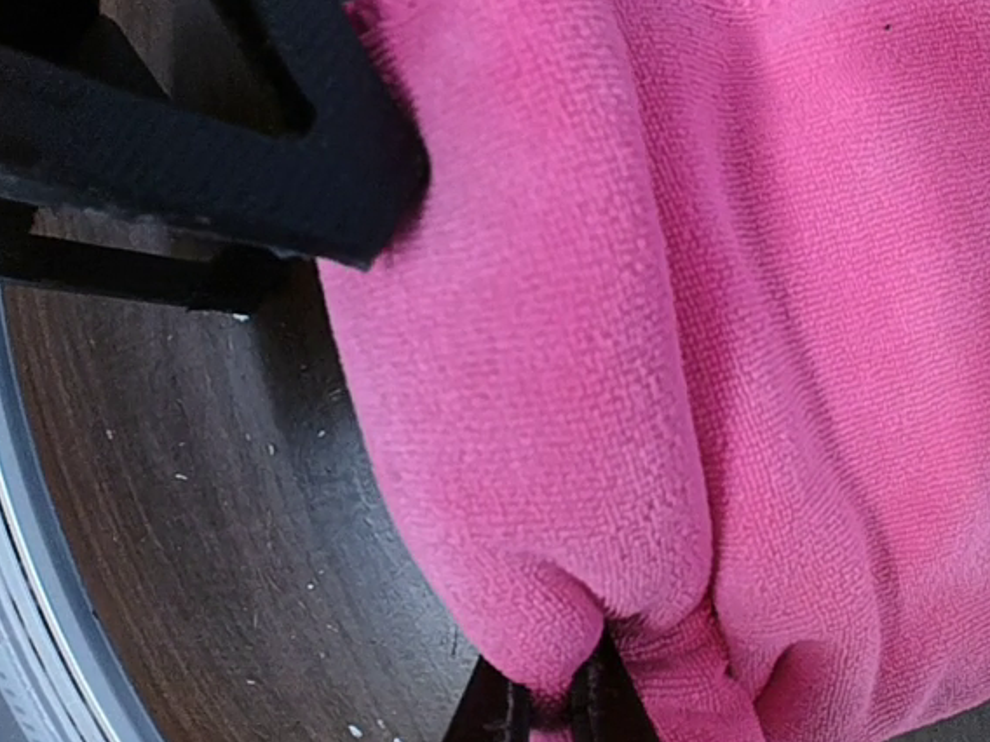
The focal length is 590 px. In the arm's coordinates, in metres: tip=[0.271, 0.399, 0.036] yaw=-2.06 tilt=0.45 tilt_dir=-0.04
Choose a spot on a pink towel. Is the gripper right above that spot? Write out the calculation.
Pink towel: at (717, 352)
Where the gripper would land: (551, 643)
Error right in the picture ~ 0.026 m
Error up in the picture ~ 0.051 m
Picture right, in the arm's axes = (cos(yaw), sin(yaw)) = (cos(-2.06), sin(-2.06)) = (-0.470, -0.883)
Picture up, in the arm's axes = (-sin(yaw), cos(yaw)) = (0.883, -0.470)
Move = error right * picture right + error up * picture up = 0.026 * (-0.470, -0.883) + 0.051 * (0.883, -0.470) = (0.033, -0.047) m
New position = tip + move = (0.271, 0.399) + (0.033, -0.047) = (0.304, 0.352) m
Distance to move = sqrt(0.033**2 + (-0.047)**2) = 0.057 m
Lined up (within 0.02 m)? 0.057 >= 0.02, so no
